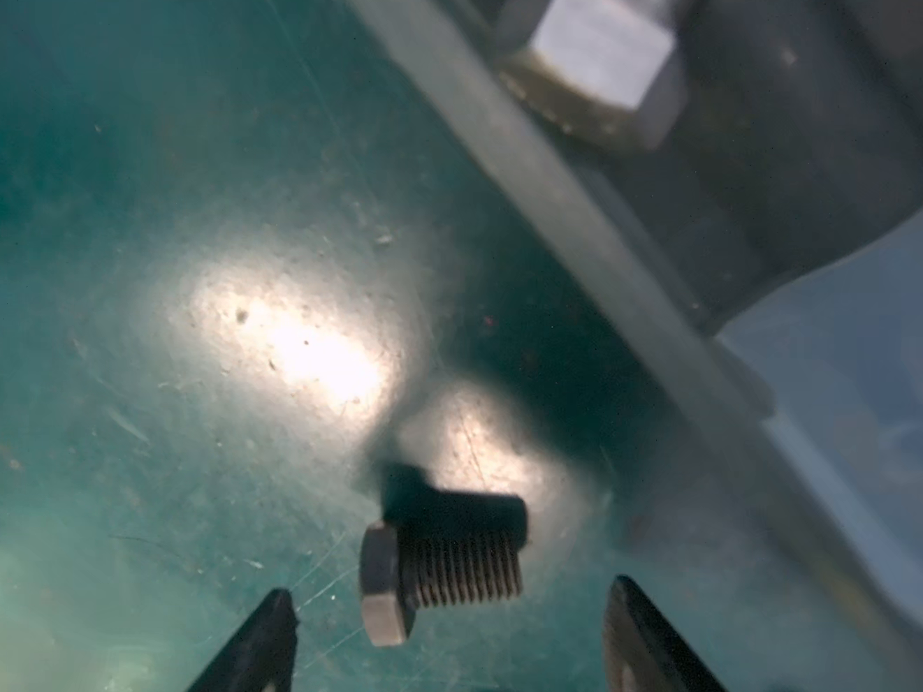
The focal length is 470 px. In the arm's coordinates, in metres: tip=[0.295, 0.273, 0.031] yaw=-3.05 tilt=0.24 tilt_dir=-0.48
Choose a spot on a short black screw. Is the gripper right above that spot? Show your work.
Short black screw: at (439, 574)
Where the gripper would land: (438, 603)
Error right in the picture ≈ 0.000 m
Error up in the picture ≈ 0.006 m
Picture right, in the arm's axes = (cos(yaw), sin(yaw)) = (cos(-3.05), sin(-3.05)) = (-0.996, -0.091)
Picture up, in the arm's axes = (-sin(yaw), cos(yaw)) = (0.091, -0.996)
Move = error right · picture right + error up · picture up = 0.000 · (-0.996, -0.091) + 0.006 · (0.091, -0.996) = (0.001, -0.006) m
New position = tip + move = (0.295, 0.273) + (0.001, -0.006) = (0.296, 0.267) m
Distance to move = √(0.001² + (-0.006)²) = 0.006 m
Lined up (within 0.02 m)? 0.006 < 0.02, so yes
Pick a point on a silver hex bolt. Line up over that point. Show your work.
Silver hex bolt: at (596, 67)
Where the gripper would land: (438, 603)
Error right in the picture ≈ 0.020 m
Error up in the picture ≈ 0.092 m
Picture right, in the arm's axes = (cos(yaw), sin(yaw)) = (cos(-3.05), sin(-3.05)) = (-0.996, -0.091)
Picture up, in the arm's axes = (-sin(yaw), cos(yaw)) = (0.091, -0.996)
Move = error right · picture right + error up · picture up = 0.020 · (-0.996, -0.091) + 0.092 · (0.091, -0.996) = (-0.012, -0.093) m
New position = tip + move = (0.295, 0.273) + (-0.012, -0.093) = (0.283, 0.180) m
Distance to move = √((-0.012)² + (-0.093)²) = 0.094 m
Lined up before moving (within 0.02 m)? 0.094 ≥ 0.02, so no
